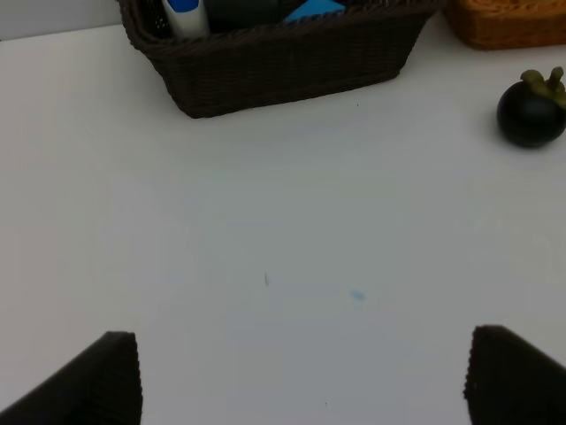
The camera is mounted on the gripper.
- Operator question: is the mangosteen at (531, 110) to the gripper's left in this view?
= no
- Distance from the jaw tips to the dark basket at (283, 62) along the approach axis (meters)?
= 0.395
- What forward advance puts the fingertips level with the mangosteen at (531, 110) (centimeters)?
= 36.4
